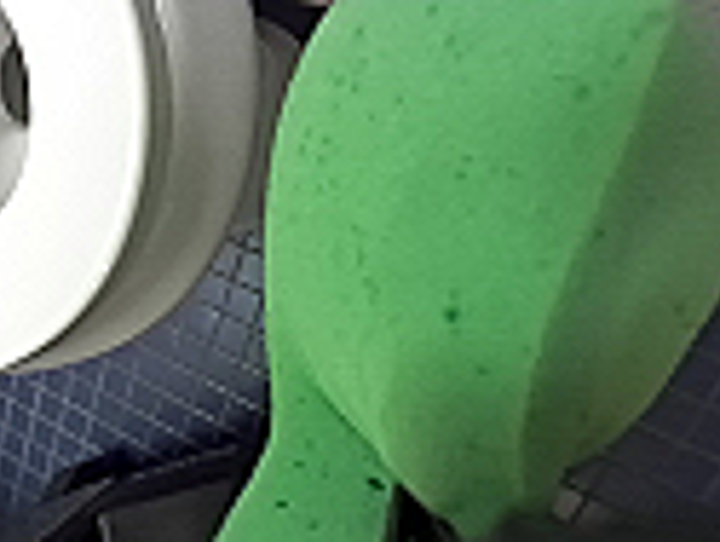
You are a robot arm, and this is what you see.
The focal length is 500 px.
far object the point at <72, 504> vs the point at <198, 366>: point at <198, 366>
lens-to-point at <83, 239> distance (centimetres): 20.9
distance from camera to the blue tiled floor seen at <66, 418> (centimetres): 81.5
